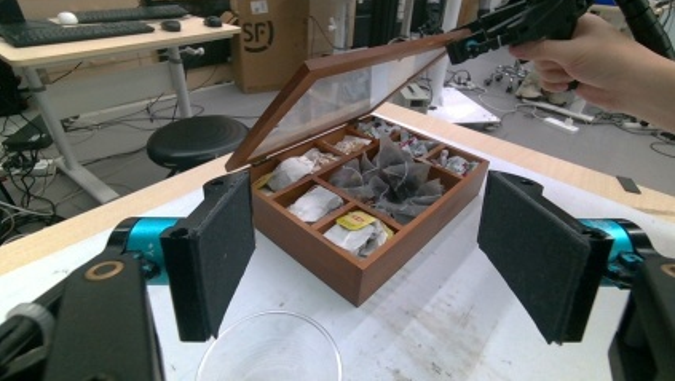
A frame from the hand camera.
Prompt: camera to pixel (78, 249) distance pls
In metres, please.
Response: 0.348 m.

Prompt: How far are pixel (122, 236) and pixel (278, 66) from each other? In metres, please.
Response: 2.739 m.

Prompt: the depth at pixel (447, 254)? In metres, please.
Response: 0.372 m.

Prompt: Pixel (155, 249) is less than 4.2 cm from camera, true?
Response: No.

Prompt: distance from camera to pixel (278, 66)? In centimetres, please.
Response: 261.5 cm.

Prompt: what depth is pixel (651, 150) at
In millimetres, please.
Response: 2148 mm.

